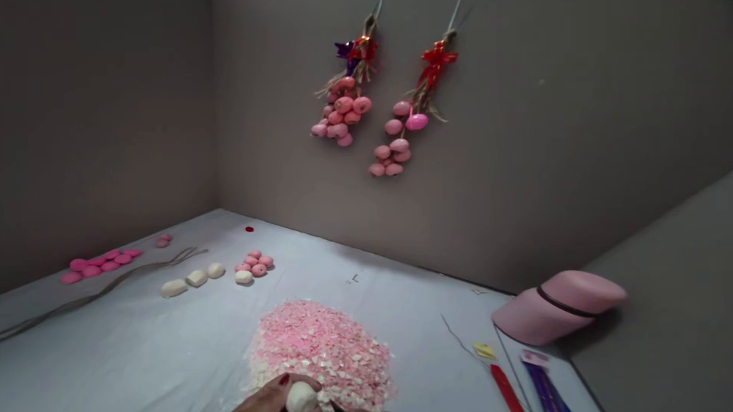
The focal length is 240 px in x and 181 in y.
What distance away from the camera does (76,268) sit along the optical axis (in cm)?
25.7

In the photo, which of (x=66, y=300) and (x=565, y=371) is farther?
(x=565, y=371)

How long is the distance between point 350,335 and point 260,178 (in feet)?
1.651

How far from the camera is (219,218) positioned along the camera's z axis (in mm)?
552

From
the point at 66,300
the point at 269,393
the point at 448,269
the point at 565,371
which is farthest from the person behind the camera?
the point at 448,269

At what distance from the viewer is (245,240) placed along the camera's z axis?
0.487 m

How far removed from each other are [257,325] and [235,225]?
348mm

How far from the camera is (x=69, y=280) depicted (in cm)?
23.7

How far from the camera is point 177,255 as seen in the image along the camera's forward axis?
36.6 centimetres

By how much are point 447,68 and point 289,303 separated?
0.515 meters

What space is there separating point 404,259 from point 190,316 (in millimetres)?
470

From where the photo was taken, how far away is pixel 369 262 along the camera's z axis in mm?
556

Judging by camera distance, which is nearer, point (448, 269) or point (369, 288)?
point (369, 288)

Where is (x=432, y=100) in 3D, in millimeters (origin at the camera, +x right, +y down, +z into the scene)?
(87, -201, 420)

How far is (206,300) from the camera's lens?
0.297m

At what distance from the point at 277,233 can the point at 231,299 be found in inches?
10.39

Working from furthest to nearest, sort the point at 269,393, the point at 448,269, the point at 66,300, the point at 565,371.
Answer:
the point at 448,269 > the point at 565,371 > the point at 66,300 > the point at 269,393

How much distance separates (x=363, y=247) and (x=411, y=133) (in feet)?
1.081

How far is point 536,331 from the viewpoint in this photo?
43.9cm

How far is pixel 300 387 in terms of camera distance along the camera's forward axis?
179 millimetres

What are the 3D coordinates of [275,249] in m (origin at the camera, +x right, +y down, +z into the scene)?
(-0.197, 0.127, 0.489)

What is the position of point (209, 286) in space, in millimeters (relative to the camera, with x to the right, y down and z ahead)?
(-257, 179, 327)

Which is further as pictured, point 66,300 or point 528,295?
point 528,295
